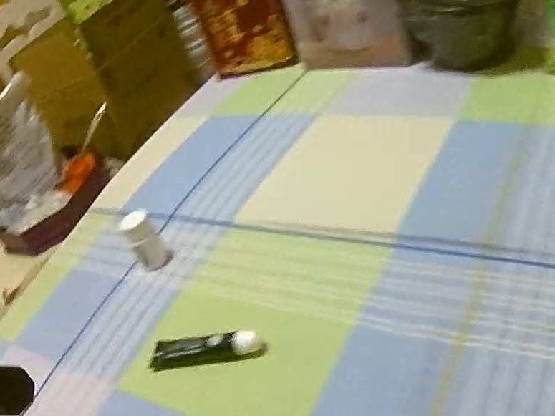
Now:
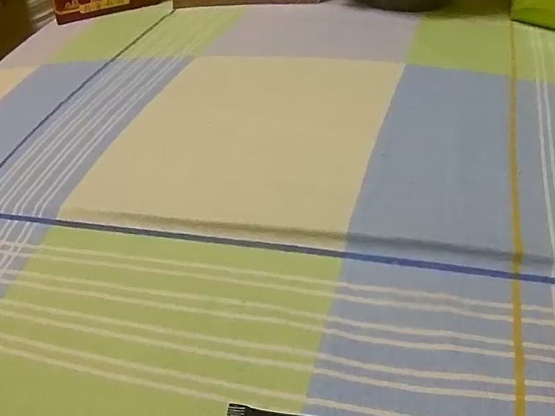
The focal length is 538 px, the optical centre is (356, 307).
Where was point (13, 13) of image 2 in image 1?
[169, 43]
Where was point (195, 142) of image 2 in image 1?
[317, 177]
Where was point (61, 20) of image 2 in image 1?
[221, 77]
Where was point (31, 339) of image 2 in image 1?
[220, 286]
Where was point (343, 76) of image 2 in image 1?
[413, 130]
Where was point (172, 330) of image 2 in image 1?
[298, 281]
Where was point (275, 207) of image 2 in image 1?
[359, 218]
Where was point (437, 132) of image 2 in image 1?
[463, 169]
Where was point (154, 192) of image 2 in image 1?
[292, 208]
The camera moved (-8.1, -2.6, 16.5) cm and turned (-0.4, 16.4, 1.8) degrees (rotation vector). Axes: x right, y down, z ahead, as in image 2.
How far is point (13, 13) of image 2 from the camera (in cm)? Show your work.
In image 1: (169, 43)
Lens distortion: too large to triangulate
Depth by eye ≈ 91.9 cm
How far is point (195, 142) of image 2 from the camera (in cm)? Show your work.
In image 1: (317, 177)
Lens distortion: too large to triangulate
Depth by eye ≈ 26.3 cm
